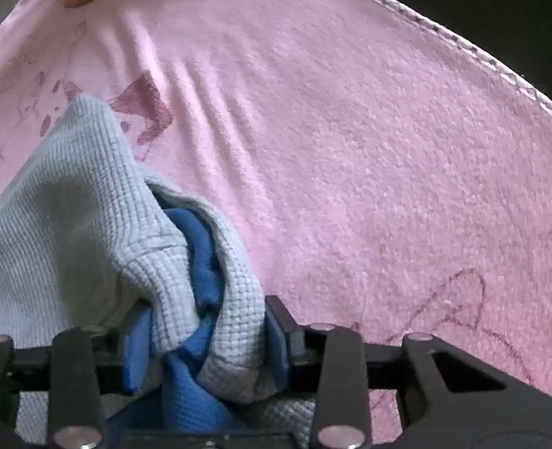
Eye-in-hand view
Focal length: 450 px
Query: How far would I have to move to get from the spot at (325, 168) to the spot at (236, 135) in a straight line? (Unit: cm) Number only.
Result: 5
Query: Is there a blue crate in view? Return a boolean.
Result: false
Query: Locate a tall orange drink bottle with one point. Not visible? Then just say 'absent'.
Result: absent
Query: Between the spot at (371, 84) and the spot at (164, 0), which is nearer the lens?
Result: spot at (371, 84)
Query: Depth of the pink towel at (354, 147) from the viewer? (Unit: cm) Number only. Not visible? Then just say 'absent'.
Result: 18
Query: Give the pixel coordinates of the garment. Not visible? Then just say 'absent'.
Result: (81, 232)
